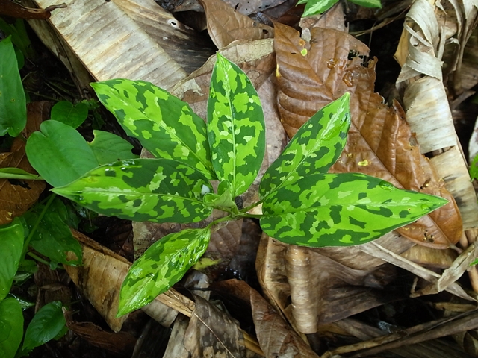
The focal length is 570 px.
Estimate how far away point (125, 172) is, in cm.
35.6
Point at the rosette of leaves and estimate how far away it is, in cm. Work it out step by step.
Pixel: (234, 171)
Endpoints: (55, 189), (444, 201)
Size in pixels = √((444 - 55)² + (201 - 189)²) = 389 px
True size ≈ 27.1 cm
Depth = focal length · true size / size in pixels = 570 · 27.1 / 389 = 39.7 cm
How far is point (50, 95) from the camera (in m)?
0.59
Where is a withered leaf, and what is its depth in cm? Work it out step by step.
Pixel: (368, 120)
Endpoints: (278, 24), (458, 239)
Size in pixels = √((458 - 278)² + (239 - 24)²) = 280 px
True size ≈ 24.3 cm
Depth = focal length · true size / size in pixels = 570 · 24.3 / 280 = 49.5 cm
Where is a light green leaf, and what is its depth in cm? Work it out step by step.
Pixel: (341, 210)
Endpoints: (261, 219), (447, 201)
Size in pixels = √((447 - 261)² + (219 - 201)²) = 187 px
True size ≈ 12.1 cm
Depth = focal length · true size / size in pixels = 570 · 12.1 / 187 = 36.9 cm
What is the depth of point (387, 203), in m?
0.35
